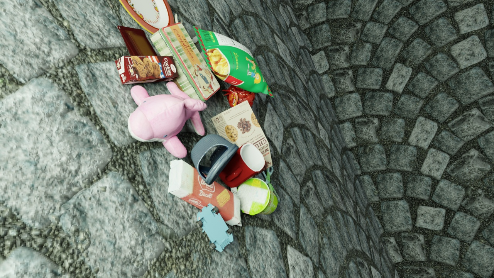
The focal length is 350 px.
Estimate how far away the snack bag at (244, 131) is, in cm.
102.3
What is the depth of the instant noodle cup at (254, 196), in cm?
98.7
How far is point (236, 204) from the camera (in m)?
0.93
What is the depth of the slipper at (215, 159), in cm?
81.4
